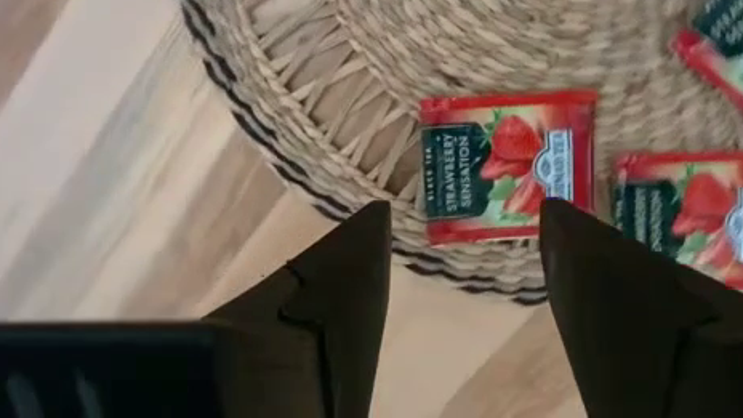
What is the depth gap between the gripper fingertips and the red sachet at (510, 164), along the approach direction only? A rough figure will do.

11 centimeters

Verify: TCP axis passes within 2 centimeters of the red sachet at (510, 164). True or false?

False

